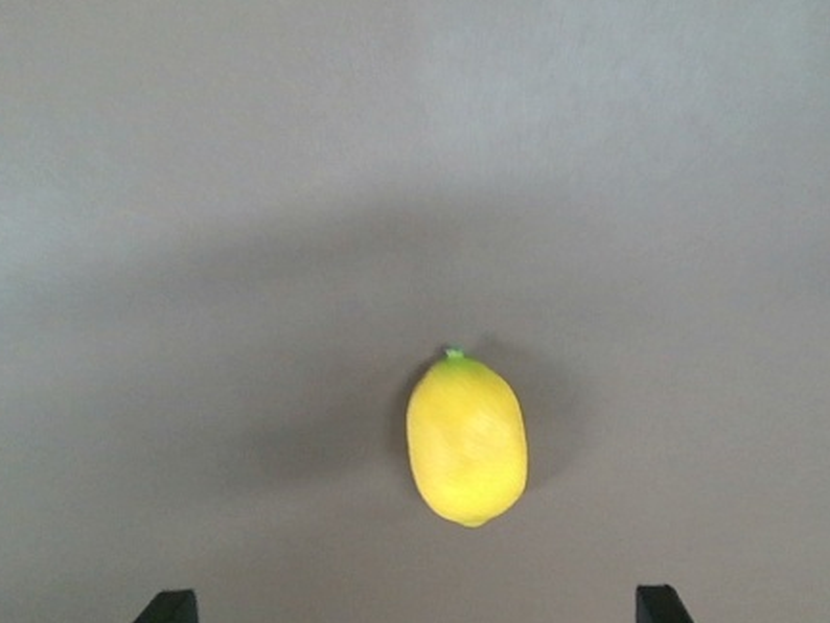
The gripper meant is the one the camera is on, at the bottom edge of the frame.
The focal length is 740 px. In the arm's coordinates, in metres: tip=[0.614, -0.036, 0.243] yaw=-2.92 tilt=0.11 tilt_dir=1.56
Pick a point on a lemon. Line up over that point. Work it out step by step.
Lemon: at (466, 418)
Where the gripper would land: (455, 337)
Error right in the image ≈ 0.007 m
Error up in the image ≈ -0.028 m
Image right, in the arm's axes = (cos(yaw), sin(yaw)) = (cos(-2.92), sin(-2.92)) = (-0.976, -0.220)
Image up, in the arm's axes = (-sin(yaw), cos(yaw)) = (0.220, -0.976)
Move = error right × image right + error up × image up = 0.007 × (-0.976, -0.220) + (-0.028) × (0.220, -0.976) = (-0.013, 0.026) m
Goal = tip + move = (0.614, -0.036) + (-0.013, 0.026) = (0.601, -0.010) m
Length of the move = √((-0.013)² + 0.026²) = 0.029 m
Lined up before moving (within 0.02 m)? 0.029 ≥ 0.02, so no
